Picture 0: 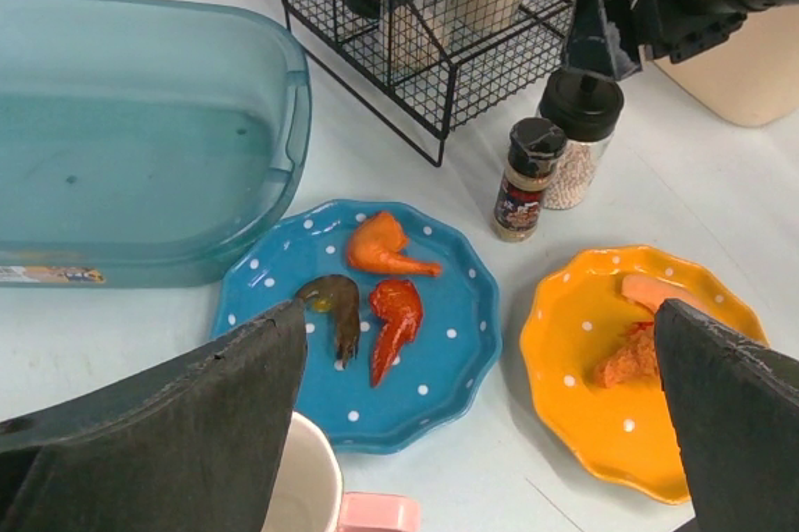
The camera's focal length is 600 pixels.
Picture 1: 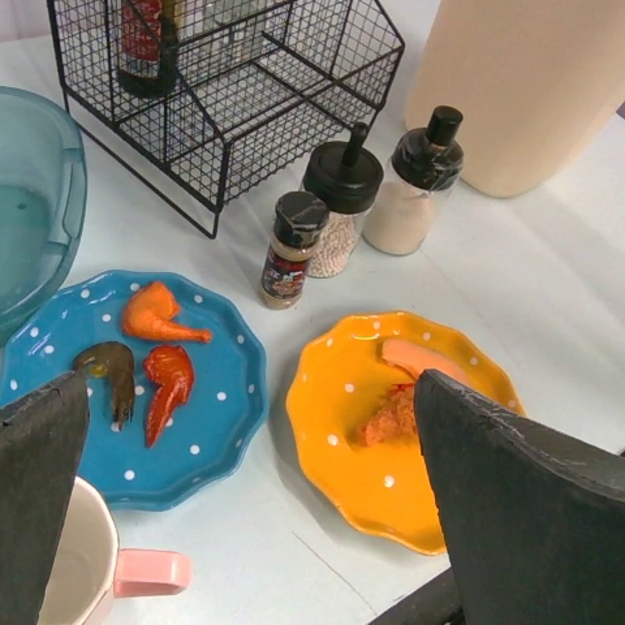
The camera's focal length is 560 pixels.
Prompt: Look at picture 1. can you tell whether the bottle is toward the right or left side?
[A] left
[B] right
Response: B

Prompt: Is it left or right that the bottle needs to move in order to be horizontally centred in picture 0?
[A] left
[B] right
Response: A

